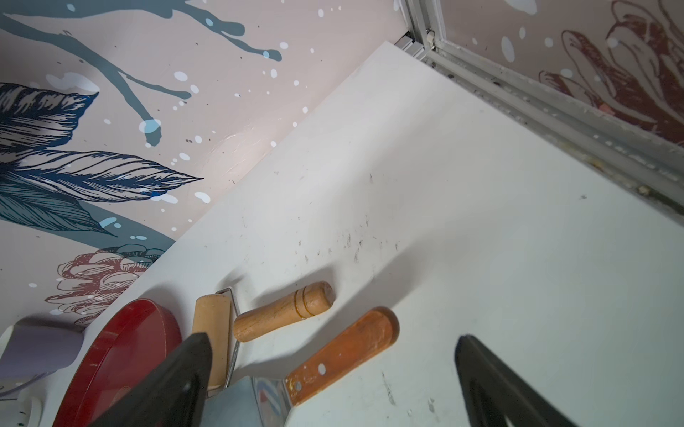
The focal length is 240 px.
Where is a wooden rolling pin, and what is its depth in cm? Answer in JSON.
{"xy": [307, 301], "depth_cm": 23.1}
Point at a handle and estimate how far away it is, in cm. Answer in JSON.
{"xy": [371, 334], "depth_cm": 17.3}
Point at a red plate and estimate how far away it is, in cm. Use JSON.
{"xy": [139, 337], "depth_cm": 40.2}
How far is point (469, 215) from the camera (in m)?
0.21
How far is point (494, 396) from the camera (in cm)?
6.6
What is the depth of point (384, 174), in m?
0.28
